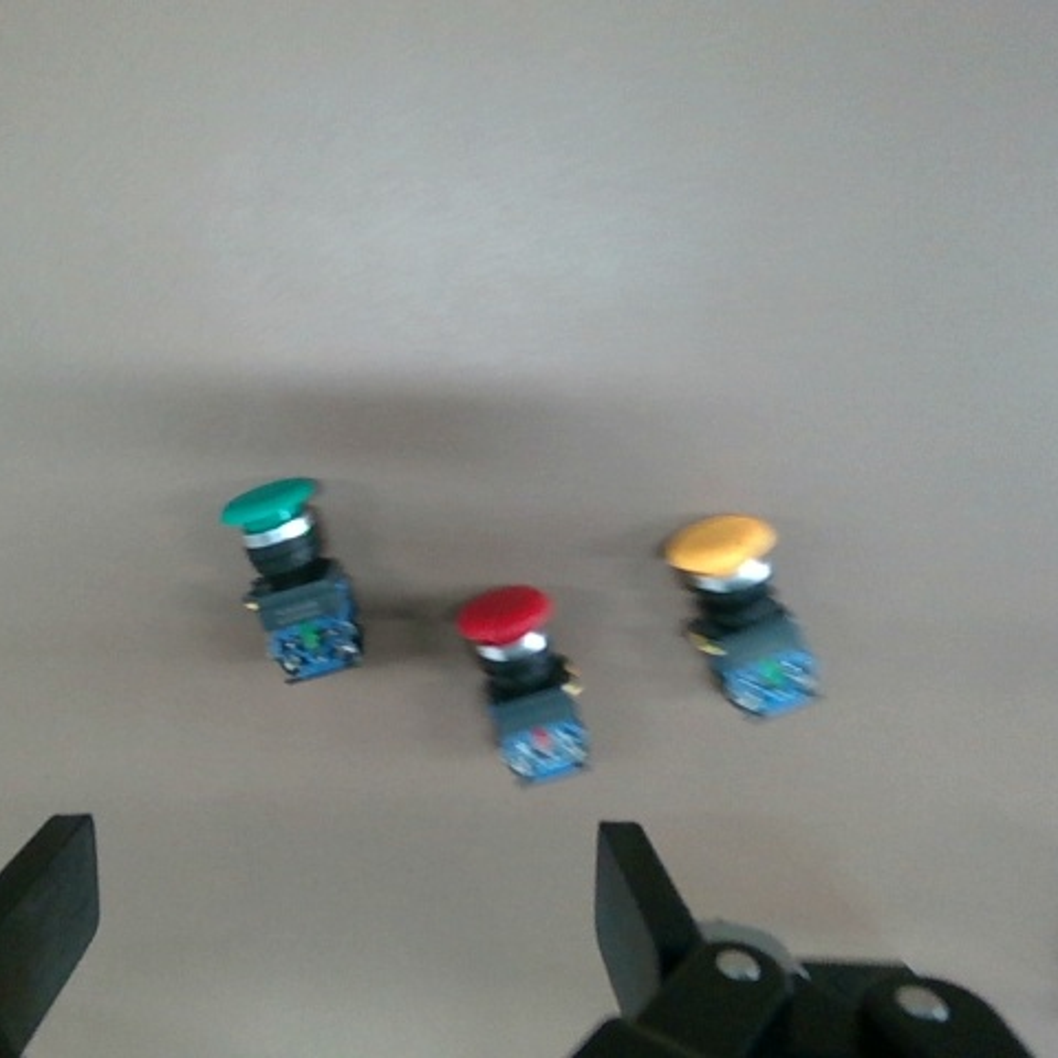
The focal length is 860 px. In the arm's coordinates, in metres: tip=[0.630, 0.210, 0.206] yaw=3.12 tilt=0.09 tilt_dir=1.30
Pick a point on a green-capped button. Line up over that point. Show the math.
Green-capped button: at (270, 505)
Where the gripper would land: (392, 572)
Gap right in the image ≈ -0.047 m
Gap up in the image ≈ 0.034 m
Image right, in the arm's axes = (cos(yaw), sin(yaw)) = (cos(3.12), sin(3.12)) = (-1.000, 0.022)
Image up, in the arm's axes = (-sin(yaw), cos(yaw)) = (-0.022, -1.000)
Move = gap right × image right + gap up × image up = -0.047 × (-1.000, 0.022) + 0.034 × (-0.022, -1.000) = (0.046, -0.035) m
Target = tip + move = (0.630, 0.210) + (0.046, -0.035) = (0.676, 0.175) m
Distance to move = √(0.046² + (-0.035)²) = 0.058 m
Lined up before moving (within 0.02 m)? 0.058 ≥ 0.02, so no
